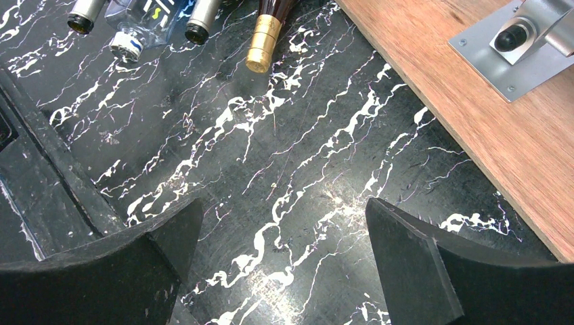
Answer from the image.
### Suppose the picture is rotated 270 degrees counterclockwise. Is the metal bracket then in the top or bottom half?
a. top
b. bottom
b.

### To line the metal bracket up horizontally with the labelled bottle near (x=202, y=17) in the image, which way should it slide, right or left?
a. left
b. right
a.

